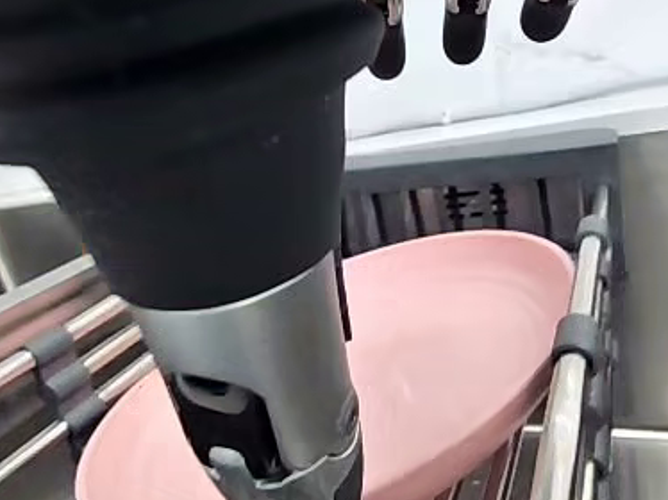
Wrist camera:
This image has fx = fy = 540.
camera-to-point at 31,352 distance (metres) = 0.240
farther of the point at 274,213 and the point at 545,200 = point at 545,200
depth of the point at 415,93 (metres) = 0.444
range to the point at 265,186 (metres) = 0.061
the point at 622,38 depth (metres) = 0.371
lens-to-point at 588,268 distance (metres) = 0.181
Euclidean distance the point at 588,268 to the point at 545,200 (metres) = 0.093
